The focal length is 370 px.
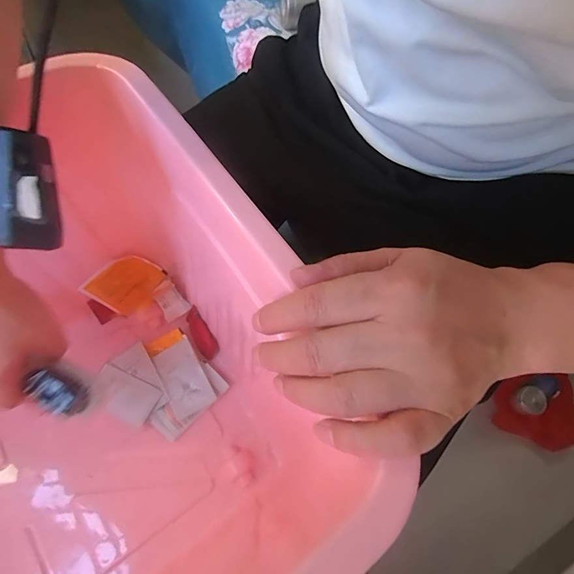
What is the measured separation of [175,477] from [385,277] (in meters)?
0.359

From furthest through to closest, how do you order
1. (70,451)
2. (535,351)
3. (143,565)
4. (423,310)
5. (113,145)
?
(70,451) > (143,565) > (113,145) > (535,351) > (423,310)

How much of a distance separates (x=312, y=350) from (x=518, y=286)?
120 mm

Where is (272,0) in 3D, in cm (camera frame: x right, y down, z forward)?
(-2.7, -52.3, 68.2)

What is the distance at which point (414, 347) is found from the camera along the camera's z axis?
0.161 m

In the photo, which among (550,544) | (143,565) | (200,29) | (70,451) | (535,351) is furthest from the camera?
(200,29)

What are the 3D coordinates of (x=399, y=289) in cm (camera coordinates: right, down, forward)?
(4.9, 0.1, 16.4)

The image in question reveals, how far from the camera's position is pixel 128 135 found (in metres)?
0.323

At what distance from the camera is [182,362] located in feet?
1.474

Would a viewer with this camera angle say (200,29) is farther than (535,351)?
Yes

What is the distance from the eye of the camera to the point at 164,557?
368 millimetres

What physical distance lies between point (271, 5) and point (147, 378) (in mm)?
680

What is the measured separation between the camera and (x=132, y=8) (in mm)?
1167

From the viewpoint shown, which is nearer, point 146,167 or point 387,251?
point 387,251

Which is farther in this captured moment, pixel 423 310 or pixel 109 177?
pixel 109 177

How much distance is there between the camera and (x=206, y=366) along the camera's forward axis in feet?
1.488

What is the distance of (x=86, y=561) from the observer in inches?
14.52

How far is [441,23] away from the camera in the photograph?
0.228 meters

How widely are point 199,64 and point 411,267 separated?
84.8 centimetres

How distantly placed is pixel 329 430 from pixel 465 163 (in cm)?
26.1

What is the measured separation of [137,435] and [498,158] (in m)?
0.452

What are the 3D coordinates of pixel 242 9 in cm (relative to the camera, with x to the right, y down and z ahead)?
(-7.9, -49.1, 66.1)

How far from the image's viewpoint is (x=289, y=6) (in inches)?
24.05
